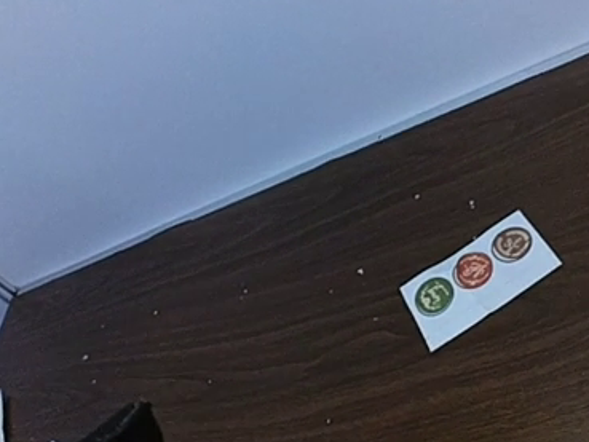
Tell me the distance from the viewpoint to the surface at column 205, row 161. -> about 66.1 cm
In this picture, how far from the camera is the surface at column 104, row 112? -> about 62.6 cm
How much farther away does the surface at column 67, row 438 sit than the surface at column 588, row 386? -> about 29.8 cm
Has the surface at column 529, row 158 got more than 60 cm of space between it and the camera? Yes or no? -> no
If I'm looking through this camera, how far away is the surface at column 216, row 337? -> about 53.8 cm
